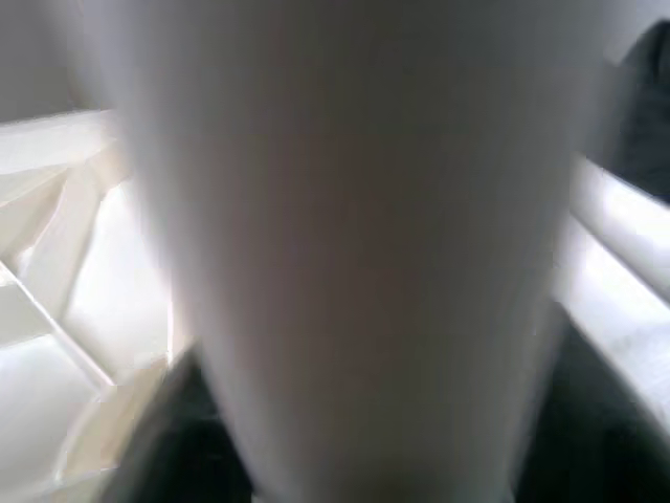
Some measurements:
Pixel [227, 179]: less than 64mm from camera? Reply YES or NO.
YES
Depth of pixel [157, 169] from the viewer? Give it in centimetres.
approximately 8.3cm
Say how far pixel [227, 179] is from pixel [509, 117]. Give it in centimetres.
approximately 3.2cm
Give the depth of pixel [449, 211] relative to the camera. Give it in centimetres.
approximately 4.9cm
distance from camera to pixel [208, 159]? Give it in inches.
approximately 2.1in
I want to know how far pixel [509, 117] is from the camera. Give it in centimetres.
approximately 4.4cm
